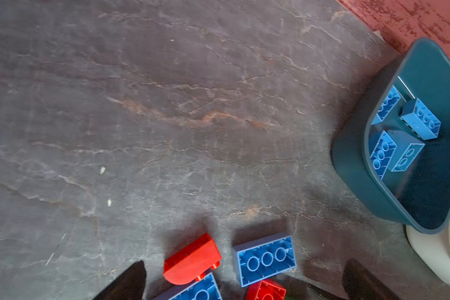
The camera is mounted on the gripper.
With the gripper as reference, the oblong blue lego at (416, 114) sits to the right.
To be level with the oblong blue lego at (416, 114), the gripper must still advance 25 centimeters.
